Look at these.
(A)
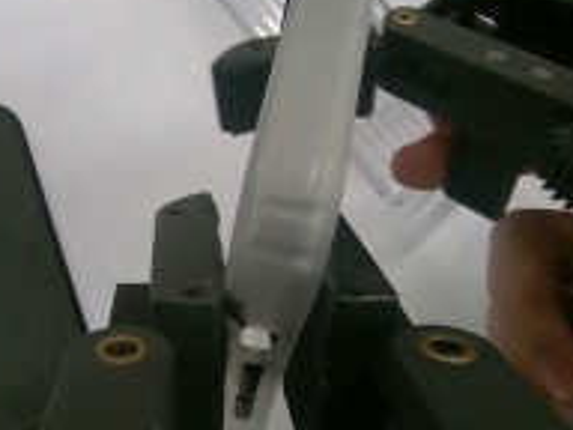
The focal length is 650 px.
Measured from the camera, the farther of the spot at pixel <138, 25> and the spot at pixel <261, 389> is the spot at pixel <138, 25>.
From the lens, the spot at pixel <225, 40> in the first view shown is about 34 cm away.
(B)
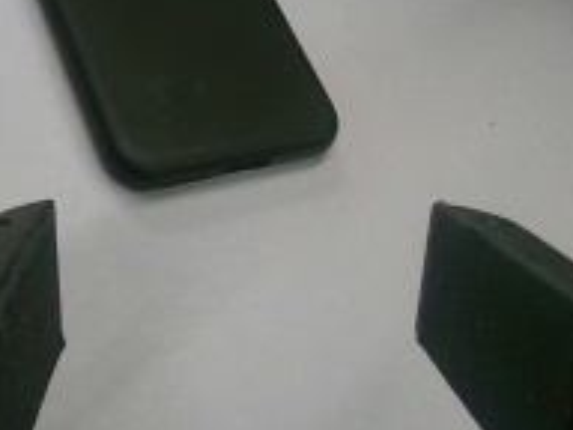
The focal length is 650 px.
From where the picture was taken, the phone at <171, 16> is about 20 cm away.
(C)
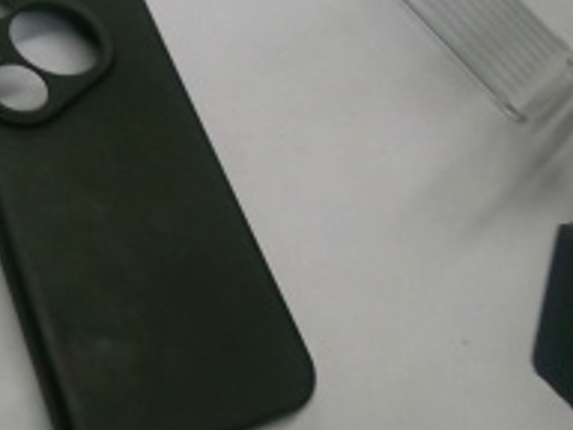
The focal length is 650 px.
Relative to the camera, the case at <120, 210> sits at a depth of 18 cm.
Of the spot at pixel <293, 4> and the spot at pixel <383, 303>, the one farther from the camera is the spot at pixel <293, 4>.
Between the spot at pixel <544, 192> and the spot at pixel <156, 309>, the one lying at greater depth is the spot at pixel <544, 192>.
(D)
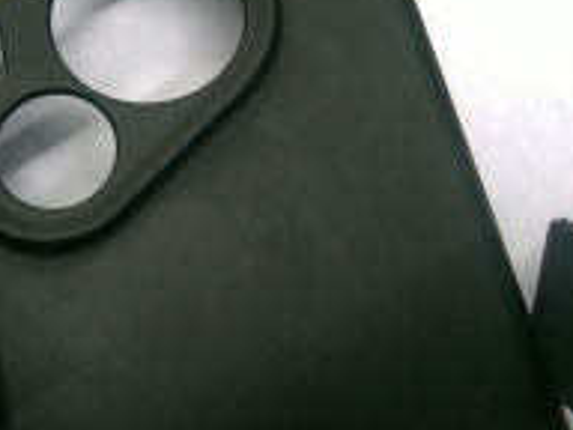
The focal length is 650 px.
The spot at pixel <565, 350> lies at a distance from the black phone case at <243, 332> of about 4 cm.
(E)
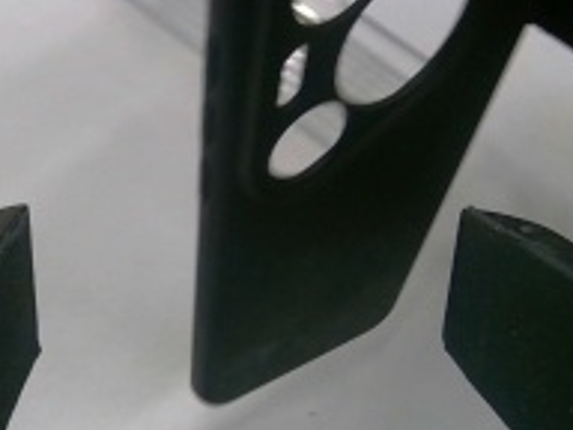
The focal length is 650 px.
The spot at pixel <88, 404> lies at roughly 22 cm from the camera.
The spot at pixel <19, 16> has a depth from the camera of 32 cm.
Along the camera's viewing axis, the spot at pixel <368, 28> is 42 cm out.
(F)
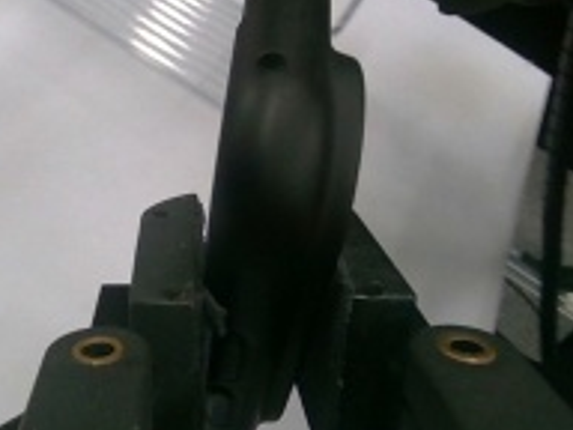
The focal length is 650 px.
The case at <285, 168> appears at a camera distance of 8 cm.
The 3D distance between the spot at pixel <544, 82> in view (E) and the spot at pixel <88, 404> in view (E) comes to 37 cm.
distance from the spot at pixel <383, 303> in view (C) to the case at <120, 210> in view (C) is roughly 10 cm
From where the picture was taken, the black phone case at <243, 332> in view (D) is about 9 cm away.
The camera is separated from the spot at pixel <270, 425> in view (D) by 9 cm.
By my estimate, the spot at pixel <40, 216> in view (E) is 26 cm from the camera.
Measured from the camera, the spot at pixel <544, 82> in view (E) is 46 cm away.
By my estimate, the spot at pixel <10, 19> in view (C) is 19 cm from the camera.
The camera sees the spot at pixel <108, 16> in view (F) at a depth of 36 cm.
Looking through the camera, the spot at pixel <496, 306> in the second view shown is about 9 cm away.
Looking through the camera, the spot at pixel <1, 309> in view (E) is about 8 cm away.
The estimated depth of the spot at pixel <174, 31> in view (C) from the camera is 25 cm.
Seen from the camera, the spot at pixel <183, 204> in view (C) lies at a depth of 20 cm.
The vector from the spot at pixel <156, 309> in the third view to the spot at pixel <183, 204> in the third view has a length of 4 cm.
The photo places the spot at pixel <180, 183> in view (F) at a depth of 31 cm.
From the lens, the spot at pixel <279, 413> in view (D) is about 9 cm away.
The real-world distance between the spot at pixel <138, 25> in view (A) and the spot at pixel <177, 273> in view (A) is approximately 26 cm.
